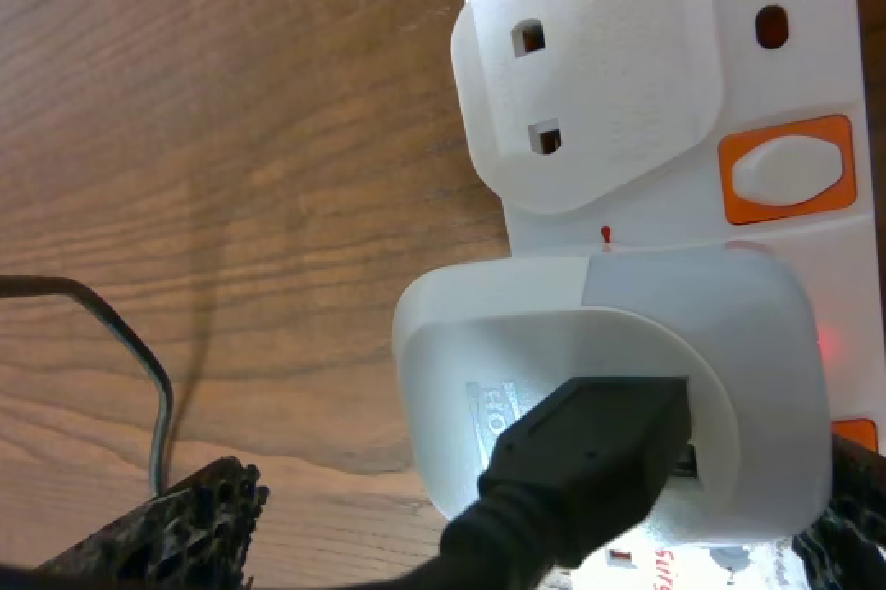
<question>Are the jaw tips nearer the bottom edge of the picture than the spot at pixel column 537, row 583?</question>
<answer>No.</answer>
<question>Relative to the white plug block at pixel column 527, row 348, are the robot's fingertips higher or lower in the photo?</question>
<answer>In the photo, the robot's fingertips appear lower than the white plug block at pixel column 527, row 348.</answer>
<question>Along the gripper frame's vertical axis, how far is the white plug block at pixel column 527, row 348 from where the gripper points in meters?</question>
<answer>A correction of 0.031 m up.</answer>
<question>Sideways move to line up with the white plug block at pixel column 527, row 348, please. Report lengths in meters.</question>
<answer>From here, 0.005 m to the right.</answer>
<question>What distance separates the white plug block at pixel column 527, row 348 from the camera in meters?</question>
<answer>The white plug block at pixel column 527, row 348 sits about 0.078 m away.</answer>
